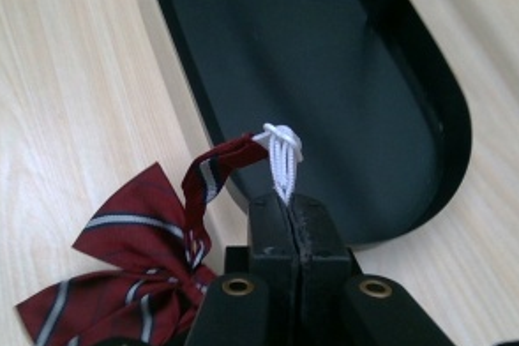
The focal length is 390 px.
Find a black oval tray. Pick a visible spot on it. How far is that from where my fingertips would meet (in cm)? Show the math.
Where the fingertips would meet: pixel (275, 218), depth ≈ 11.2 cm
Black oval tray: pixel (311, 57), depth ≈ 26.6 cm
Ahead = object depth - fingertip depth = 26.6 - 11.2 = 15.4 cm
Right of the fingertips ≈ 3.8 cm
Down from the fingertips ≈ -10.3 cm
Straight-line distance = √(ahead² + right² + down²) = √(15.4² + 3.8² + (-10.3)²) = 18.9 cm
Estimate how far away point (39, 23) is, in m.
0.268
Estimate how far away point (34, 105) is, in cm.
24.9
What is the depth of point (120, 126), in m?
0.247
